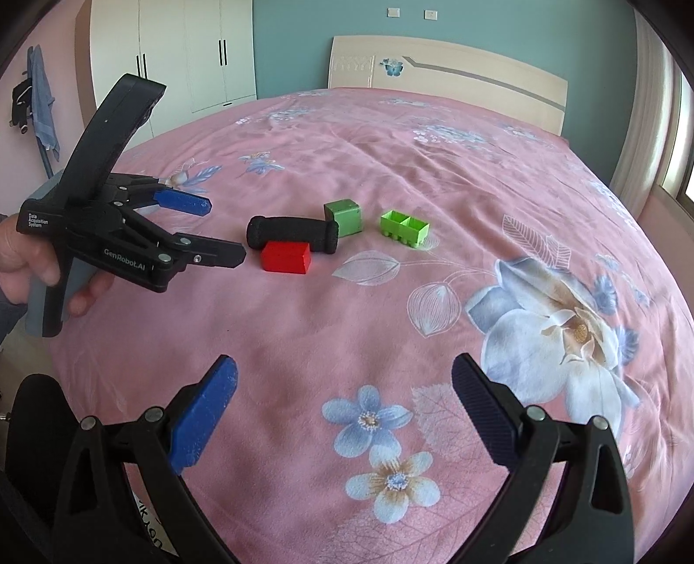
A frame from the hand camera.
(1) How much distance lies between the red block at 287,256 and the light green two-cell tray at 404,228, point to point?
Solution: About 4.4 inches
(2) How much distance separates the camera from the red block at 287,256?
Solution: About 8.8 inches
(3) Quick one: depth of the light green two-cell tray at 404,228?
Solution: About 9.7 inches
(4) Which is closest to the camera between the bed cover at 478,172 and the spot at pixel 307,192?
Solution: The spot at pixel 307,192
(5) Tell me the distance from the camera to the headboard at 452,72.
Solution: About 52.0 inches
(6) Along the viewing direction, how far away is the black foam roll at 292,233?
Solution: About 9.3 inches
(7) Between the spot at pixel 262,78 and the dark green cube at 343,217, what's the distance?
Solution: About 106.9 inches
